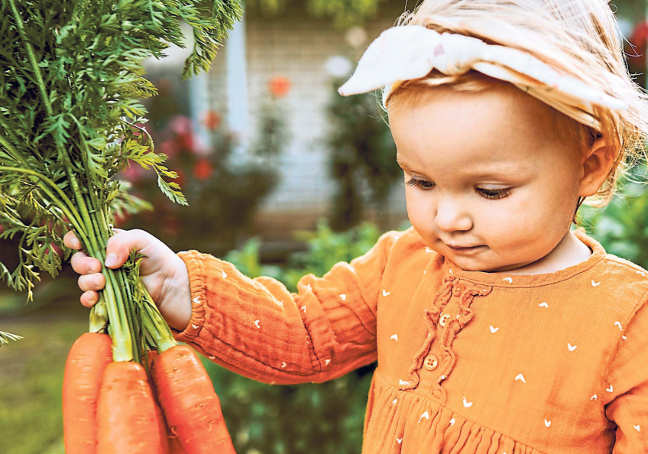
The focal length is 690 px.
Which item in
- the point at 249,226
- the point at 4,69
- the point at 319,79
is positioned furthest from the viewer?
the point at 319,79

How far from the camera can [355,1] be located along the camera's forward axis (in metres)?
7.30

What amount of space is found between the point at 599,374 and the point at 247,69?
9.18 m

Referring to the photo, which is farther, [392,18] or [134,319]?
[392,18]

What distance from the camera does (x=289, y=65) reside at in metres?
9.87

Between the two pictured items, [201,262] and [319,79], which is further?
[319,79]

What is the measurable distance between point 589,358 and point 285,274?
4.95 ft

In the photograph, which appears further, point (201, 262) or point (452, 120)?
point (201, 262)

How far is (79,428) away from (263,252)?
7.14 metres

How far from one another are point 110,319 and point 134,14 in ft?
1.54

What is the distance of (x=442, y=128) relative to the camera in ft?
3.52

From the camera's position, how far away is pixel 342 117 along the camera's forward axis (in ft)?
26.2

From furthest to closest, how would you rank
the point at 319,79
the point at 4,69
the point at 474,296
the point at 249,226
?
the point at 319,79 > the point at 249,226 > the point at 474,296 > the point at 4,69

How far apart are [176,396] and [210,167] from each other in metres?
5.73

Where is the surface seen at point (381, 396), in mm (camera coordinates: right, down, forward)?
(111, 326, 1322)

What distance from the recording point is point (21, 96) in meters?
1.05

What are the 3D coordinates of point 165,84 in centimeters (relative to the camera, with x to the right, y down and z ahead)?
(-182, -163, 800)

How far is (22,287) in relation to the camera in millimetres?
1136

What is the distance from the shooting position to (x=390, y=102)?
120 cm

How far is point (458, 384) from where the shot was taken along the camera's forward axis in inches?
47.7

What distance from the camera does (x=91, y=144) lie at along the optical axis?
1.00 m

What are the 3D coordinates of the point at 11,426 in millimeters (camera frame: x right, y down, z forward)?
(-1995, 1274, 4363)

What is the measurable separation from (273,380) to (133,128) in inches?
22.7
